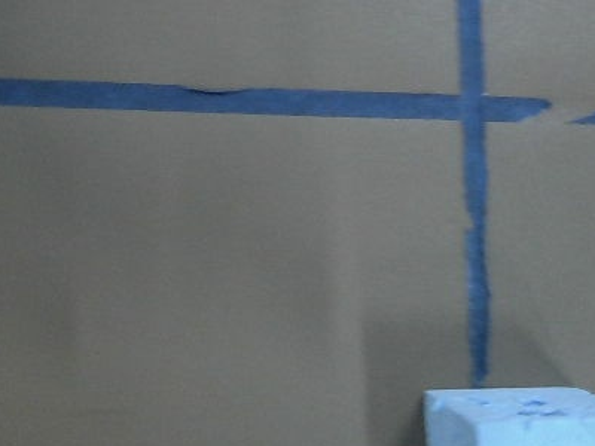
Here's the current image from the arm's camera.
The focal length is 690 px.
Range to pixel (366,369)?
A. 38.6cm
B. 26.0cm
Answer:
B
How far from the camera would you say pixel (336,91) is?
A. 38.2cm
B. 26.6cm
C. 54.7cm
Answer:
B
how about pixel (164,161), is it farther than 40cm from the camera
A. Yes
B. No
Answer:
B
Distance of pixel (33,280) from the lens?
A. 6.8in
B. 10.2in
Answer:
B
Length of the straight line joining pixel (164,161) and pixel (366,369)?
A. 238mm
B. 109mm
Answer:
B
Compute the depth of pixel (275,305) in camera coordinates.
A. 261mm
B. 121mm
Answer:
A
